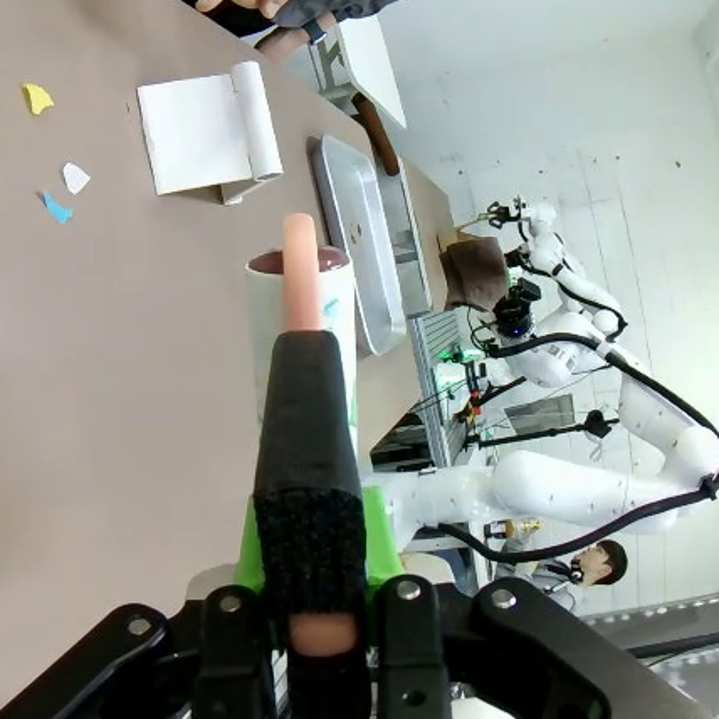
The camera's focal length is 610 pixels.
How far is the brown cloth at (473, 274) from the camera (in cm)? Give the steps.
True span ≈ 11.4 cm
Opposite edges: (446, 277), (506, 271)
Apparent span = sqrt((506 - 446)^2 + (277 - 271)^2) = 60 px
Depth = focal length * true span / apparent span = 610 * 11.4 / 60 = 115.9 cm
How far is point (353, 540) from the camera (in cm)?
10.3
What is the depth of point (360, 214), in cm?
109.1
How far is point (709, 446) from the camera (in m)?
0.957
